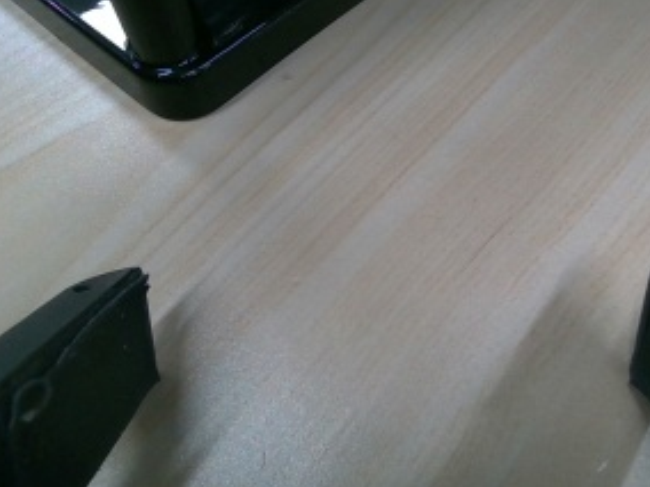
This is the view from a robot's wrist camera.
Input: Compare the depth of the spot at <227, 213> and the spot at <360, 444>; which is closer to the camera?
Options: the spot at <360, 444> | the spot at <227, 213>
Output: the spot at <360, 444>
Input: Compare the depth of the spot at <399, 444> and the spot at <209, 227>; which is closer to the camera?
Options: the spot at <399, 444> | the spot at <209, 227>
Output: the spot at <399, 444>
Input: Say how far the spot at <223, 302> is from the spot at <227, 213>. Round it.
Output: 2 centimetres
